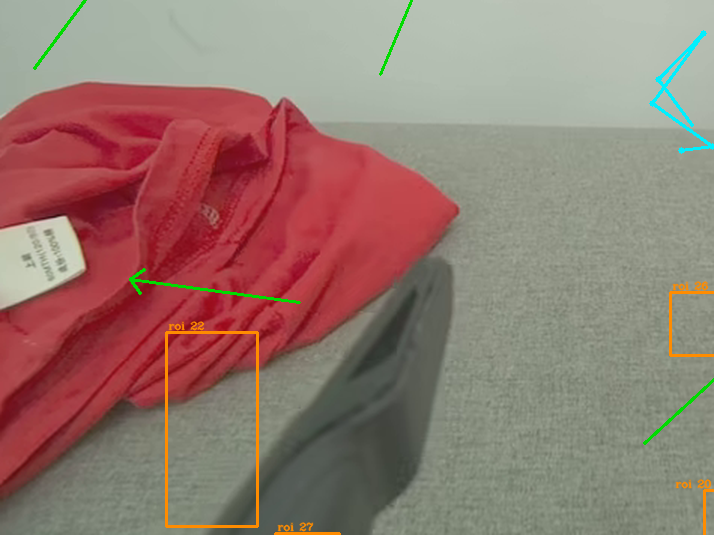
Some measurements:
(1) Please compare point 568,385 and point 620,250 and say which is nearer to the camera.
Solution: Point 568,385.
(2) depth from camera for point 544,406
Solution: 0.239 m.
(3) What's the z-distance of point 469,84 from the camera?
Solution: 0.617 m.
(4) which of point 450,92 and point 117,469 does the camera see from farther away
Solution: Point 450,92.
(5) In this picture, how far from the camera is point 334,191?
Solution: 0.337 m.
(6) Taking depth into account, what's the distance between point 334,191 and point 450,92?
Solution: 0.323 m.
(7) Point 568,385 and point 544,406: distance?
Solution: 0.013 m.
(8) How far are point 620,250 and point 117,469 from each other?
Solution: 0.203 m.
